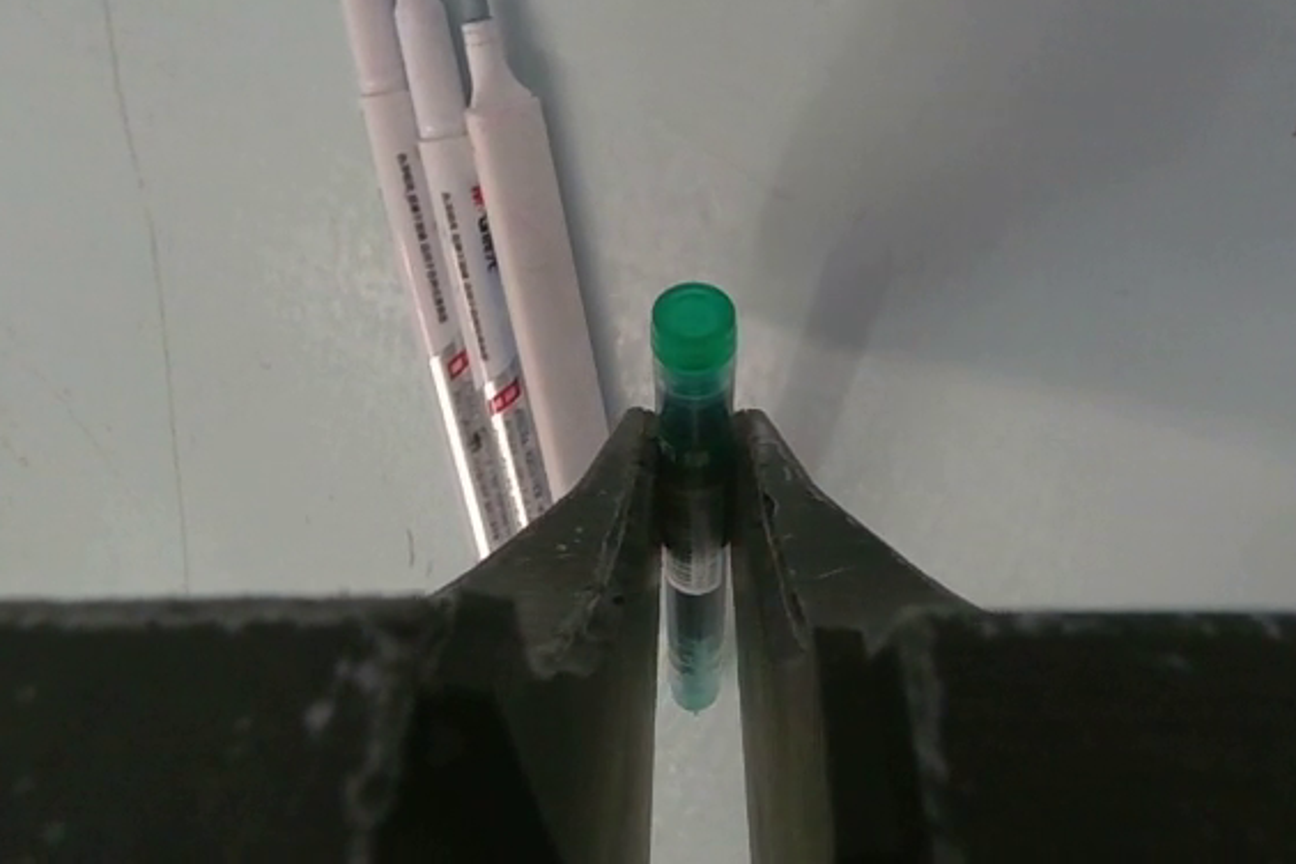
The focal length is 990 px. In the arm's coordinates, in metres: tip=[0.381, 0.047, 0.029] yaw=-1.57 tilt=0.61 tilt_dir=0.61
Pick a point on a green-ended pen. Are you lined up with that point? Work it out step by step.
Green-ended pen: at (695, 322)
Where the gripper would land, going straight down: (746, 370)
Error right in the image ~ 0.009 m, ignoring height (the point only appears left of the landing spot because of the viewpoint)
Error up in the image ~ 0.027 m
Image right, in the arm's axes = (cos(yaw), sin(yaw)) = (cos(-1.57), sin(-1.57)) = (0.001, -1.000)
Image up, in the arm's axes = (-sin(yaw), cos(yaw)) = (1.000, 0.001)
Move = error right * image right + error up * image up = 0.009 * (0.001, -1.000) + 0.027 * (1.000, 0.001) = (0.027, -0.009) m
Goal = tip + move = (0.381, 0.047) + (0.027, -0.009) = (0.408, 0.038) m
Length of the move = sqrt(0.027**2 + (-0.009)**2) = 0.028 m
Lined up (within 0.02 m)? 0.028 >= 0.02, so no
